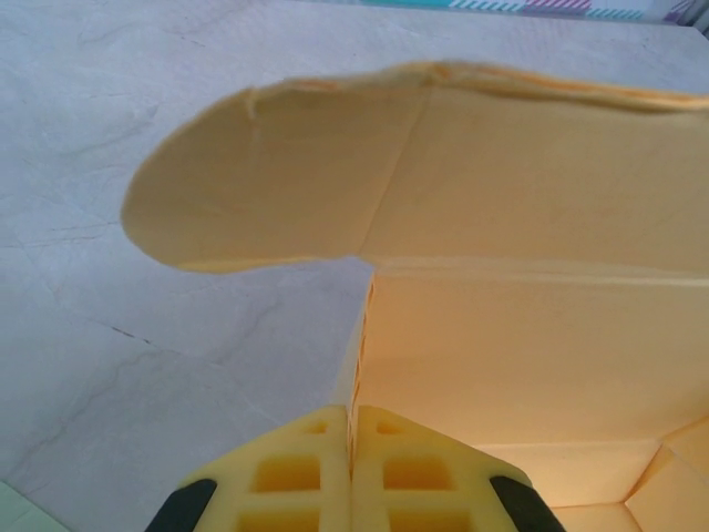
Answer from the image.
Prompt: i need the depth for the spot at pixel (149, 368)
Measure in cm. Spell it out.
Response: eighteen centimetres

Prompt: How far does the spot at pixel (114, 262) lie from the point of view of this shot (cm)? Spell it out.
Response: twenty centimetres

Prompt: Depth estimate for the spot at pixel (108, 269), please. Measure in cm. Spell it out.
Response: twenty centimetres

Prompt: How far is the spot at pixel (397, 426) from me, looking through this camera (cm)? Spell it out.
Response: eight centimetres

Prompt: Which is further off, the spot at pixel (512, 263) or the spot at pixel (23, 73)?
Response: the spot at pixel (23, 73)

